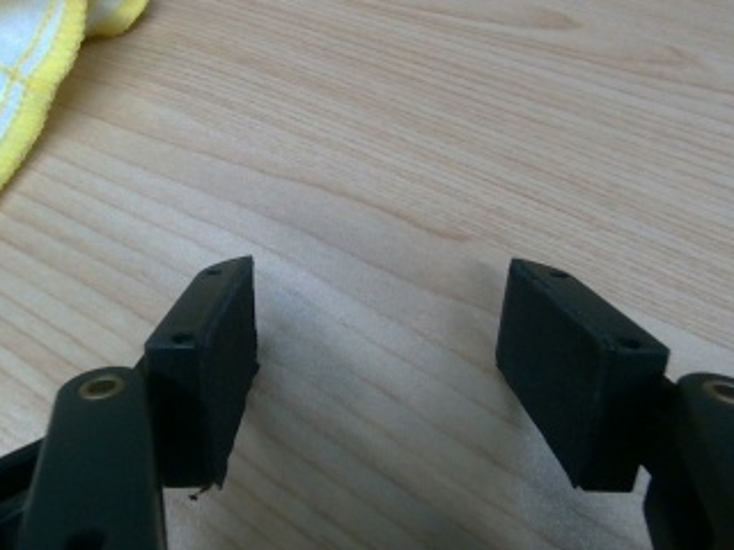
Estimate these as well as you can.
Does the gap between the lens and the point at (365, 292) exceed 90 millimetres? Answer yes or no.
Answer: Yes.
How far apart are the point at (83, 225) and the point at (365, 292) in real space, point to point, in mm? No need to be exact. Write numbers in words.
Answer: Seventy-two millimetres.
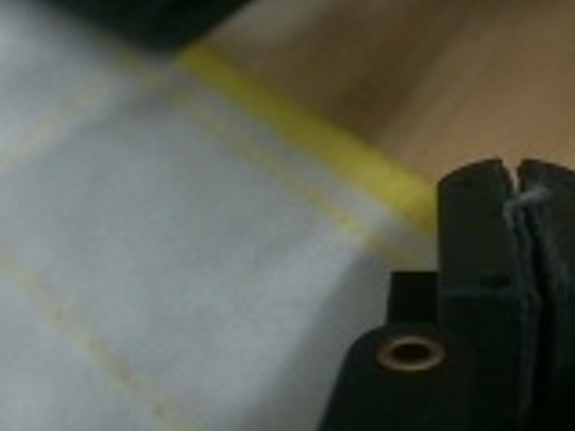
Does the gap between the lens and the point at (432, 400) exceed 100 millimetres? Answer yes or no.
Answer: No.
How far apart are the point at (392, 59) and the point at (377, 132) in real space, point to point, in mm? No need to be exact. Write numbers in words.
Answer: Sixteen millimetres.
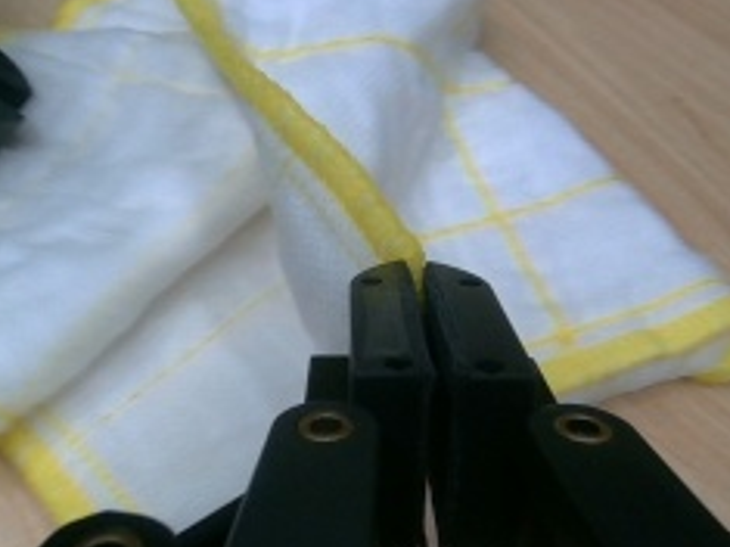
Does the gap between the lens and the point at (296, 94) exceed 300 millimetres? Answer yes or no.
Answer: No.
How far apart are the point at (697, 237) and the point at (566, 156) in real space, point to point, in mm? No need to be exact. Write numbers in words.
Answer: Forty-two millimetres.
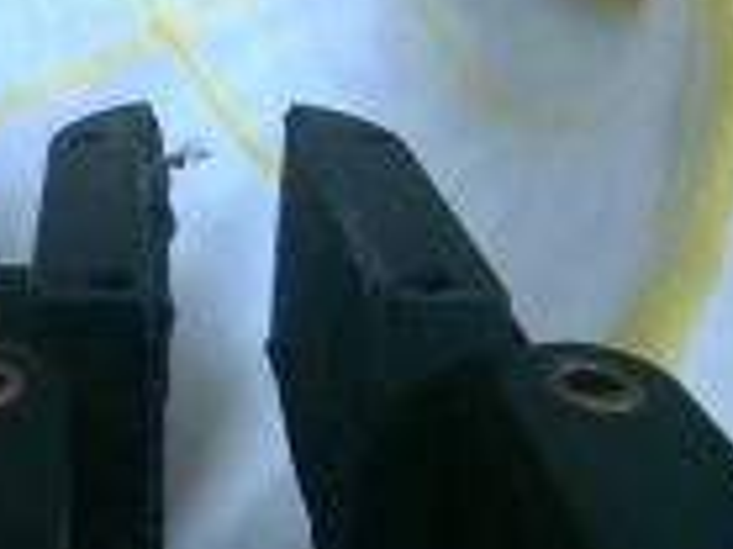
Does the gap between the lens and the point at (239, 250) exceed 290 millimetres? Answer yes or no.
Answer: No.
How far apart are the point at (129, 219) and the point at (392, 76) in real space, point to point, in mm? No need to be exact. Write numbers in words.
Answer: Eighty-six millimetres.
